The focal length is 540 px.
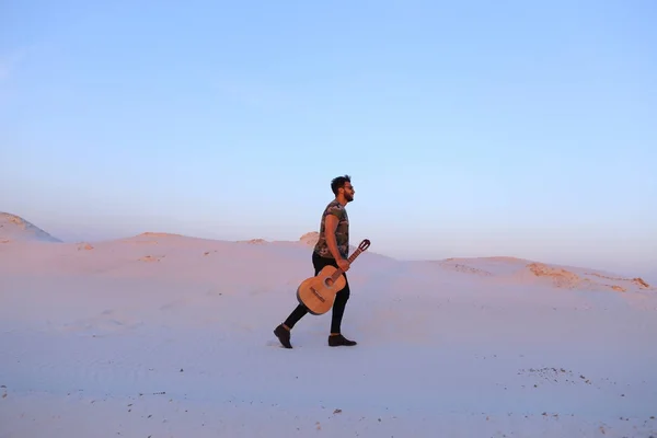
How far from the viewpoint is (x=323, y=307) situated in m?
6.89

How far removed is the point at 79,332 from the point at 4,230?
10.6 meters

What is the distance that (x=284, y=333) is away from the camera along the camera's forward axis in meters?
7.05

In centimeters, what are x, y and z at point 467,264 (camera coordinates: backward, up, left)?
(-1966, -165, -503)

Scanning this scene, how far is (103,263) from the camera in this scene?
12.1 meters

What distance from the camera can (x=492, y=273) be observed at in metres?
16.8

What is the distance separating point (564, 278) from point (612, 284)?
1.73m

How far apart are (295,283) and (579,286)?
23.0 ft

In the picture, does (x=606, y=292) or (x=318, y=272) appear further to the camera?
(x=606, y=292)

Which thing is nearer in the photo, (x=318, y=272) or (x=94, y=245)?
(x=318, y=272)

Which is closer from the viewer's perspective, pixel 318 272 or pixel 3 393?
pixel 3 393

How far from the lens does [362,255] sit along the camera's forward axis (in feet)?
53.7

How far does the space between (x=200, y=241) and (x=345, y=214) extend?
8.41 meters

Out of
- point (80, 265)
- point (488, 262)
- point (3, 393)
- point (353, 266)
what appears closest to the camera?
point (3, 393)

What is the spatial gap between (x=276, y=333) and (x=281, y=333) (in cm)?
10

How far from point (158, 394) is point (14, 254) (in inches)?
396

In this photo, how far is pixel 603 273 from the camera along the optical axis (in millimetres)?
19703

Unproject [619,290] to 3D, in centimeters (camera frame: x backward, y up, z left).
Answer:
(-1234, -163, -663)

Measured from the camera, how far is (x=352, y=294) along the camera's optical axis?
33.9ft

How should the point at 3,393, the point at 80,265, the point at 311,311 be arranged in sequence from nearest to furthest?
the point at 3,393
the point at 311,311
the point at 80,265

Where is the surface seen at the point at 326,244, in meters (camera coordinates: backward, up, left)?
(-7.12, -0.34, 0.02)

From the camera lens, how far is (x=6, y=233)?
1583 centimetres

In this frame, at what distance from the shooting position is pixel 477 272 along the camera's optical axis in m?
16.2
